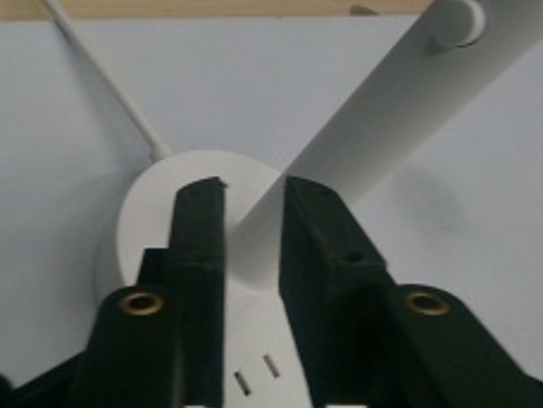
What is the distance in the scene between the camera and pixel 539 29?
0.354 feet

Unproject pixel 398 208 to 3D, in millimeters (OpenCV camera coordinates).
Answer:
(71, 2, 307)

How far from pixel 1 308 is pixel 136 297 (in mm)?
121

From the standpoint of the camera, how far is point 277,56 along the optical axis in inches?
12.97

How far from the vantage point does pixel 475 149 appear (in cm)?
38.9

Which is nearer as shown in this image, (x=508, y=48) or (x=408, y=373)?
(x=408, y=373)

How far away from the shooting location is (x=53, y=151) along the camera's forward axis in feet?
0.682

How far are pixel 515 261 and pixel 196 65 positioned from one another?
22.5 centimetres

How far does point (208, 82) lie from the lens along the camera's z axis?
28.2 centimetres

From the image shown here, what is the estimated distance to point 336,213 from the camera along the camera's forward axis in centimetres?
9.6

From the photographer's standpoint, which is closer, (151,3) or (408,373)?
(408,373)

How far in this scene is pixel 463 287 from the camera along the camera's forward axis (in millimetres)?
297

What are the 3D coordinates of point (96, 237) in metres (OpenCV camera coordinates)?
(-0.069, 0.013, 0.197)

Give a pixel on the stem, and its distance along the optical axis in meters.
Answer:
(367,118), 0.131 meters

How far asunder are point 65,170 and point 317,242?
153 mm

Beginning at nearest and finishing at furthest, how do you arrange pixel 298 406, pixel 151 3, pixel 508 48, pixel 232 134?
pixel 508 48
pixel 298 406
pixel 232 134
pixel 151 3

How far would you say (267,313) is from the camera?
0.181 m
